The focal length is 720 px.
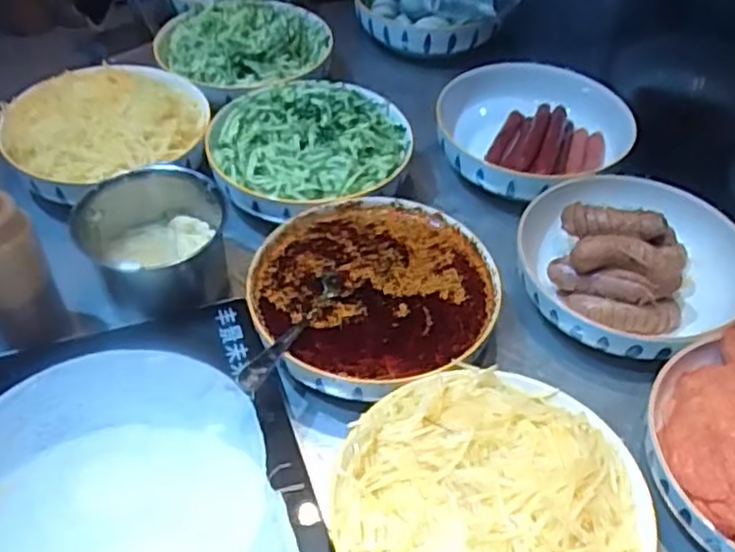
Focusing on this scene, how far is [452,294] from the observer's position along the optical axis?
0.66 metres

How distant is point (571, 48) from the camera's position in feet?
3.61

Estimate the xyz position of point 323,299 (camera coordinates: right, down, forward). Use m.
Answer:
(-0.041, 0.022, 0.654)

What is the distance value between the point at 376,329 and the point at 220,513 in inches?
7.93

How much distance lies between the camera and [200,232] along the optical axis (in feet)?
2.39

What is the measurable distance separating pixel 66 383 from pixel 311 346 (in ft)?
0.69

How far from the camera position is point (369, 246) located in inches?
27.86

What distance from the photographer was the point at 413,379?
1.897 ft

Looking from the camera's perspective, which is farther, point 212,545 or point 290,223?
point 290,223

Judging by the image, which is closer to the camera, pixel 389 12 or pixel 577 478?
pixel 577 478

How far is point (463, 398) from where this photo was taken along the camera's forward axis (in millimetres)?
563

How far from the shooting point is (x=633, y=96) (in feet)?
3.04

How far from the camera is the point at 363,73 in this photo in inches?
40.86

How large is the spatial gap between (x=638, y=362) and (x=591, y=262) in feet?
0.33

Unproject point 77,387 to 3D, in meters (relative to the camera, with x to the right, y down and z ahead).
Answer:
(-0.248, 0.095, 0.611)

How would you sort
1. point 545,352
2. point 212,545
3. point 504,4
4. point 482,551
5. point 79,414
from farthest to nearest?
point 504,4
point 545,352
point 79,414
point 212,545
point 482,551

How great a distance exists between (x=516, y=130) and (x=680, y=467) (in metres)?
0.49

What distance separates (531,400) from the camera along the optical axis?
1.844 feet

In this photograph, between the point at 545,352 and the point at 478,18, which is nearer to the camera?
the point at 545,352

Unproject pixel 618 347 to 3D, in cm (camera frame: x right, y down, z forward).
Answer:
(22.4, 6.4, 63.7)

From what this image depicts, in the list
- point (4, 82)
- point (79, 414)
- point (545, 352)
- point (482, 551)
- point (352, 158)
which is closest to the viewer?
point (482, 551)

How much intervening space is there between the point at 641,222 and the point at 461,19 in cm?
46.7

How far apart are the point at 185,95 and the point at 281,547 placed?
1.744ft
